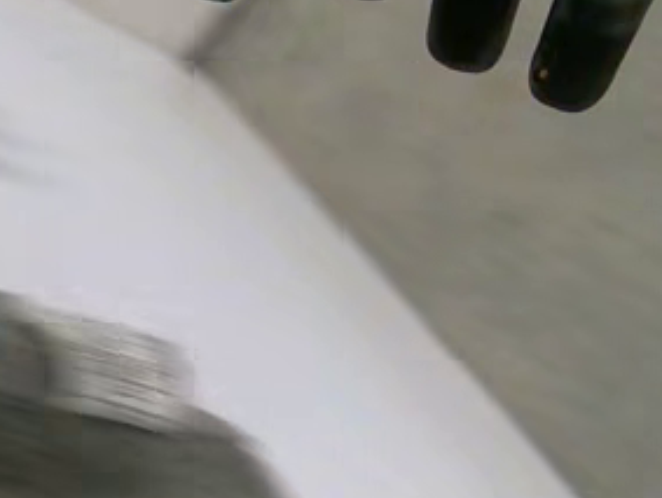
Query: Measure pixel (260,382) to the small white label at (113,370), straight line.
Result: 4.1 inches
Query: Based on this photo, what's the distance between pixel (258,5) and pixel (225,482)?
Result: 25.7 inches
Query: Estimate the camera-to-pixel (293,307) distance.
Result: 21.3 inches
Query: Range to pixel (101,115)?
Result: 22.6 inches
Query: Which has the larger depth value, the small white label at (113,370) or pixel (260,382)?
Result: pixel (260,382)
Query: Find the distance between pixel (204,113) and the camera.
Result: 30.9 inches
